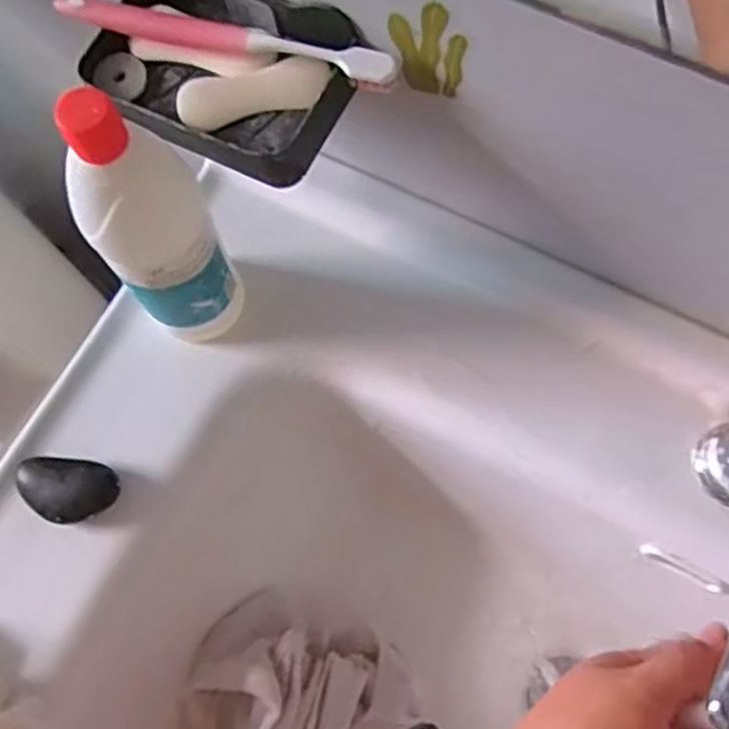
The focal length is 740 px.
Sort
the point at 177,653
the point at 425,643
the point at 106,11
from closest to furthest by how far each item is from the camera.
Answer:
1. the point at 106,11
2. the point at 177,653
3. the point at 425,643

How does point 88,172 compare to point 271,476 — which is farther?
point 271,476

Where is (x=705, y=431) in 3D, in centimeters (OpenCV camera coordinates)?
(21.3, 4.2, 46.1)

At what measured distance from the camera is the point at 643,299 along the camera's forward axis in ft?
1.51

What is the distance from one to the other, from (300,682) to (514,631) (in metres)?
0.17

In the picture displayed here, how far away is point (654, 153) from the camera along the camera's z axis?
418 mm

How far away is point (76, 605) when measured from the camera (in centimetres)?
44.5

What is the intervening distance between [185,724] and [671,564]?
13.41 inches

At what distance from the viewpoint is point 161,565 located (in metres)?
0.48

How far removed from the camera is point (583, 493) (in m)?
0.48

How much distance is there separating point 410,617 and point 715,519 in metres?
0.23

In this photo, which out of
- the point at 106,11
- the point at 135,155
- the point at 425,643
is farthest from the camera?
the point at 425,643

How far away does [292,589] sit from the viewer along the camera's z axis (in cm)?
54.5

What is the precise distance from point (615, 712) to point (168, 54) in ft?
1.28

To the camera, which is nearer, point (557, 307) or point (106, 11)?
point (106, 11)

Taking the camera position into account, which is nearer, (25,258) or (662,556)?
(662,556)

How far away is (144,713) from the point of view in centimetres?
48.3

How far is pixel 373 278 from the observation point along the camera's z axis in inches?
19.50

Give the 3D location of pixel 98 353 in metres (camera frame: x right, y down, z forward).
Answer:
(-0.175, -0.007, 0.484)

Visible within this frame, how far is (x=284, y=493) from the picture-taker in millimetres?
533

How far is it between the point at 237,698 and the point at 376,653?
0.348 feet

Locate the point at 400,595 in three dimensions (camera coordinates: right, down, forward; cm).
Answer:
(2.7, 17.5, 56.0)

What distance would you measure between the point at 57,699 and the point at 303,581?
0.592ft
